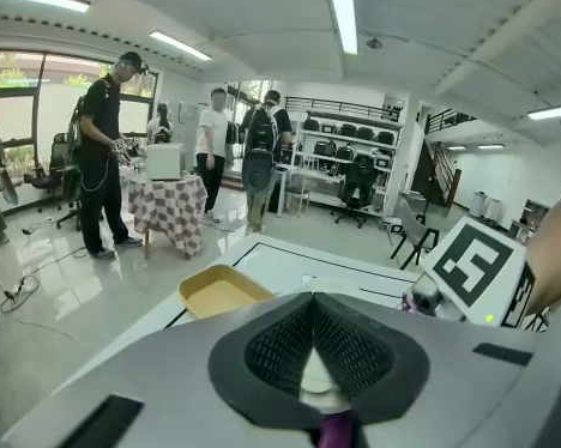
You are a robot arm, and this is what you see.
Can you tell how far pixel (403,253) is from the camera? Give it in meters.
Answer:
2.373 m
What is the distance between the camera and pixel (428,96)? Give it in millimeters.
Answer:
2488 mm
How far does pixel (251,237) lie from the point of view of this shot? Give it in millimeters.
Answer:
601 mm
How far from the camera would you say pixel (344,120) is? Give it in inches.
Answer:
126.7 in
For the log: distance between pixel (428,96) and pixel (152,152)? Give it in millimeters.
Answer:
4747 mm
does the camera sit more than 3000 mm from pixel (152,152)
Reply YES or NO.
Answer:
NO
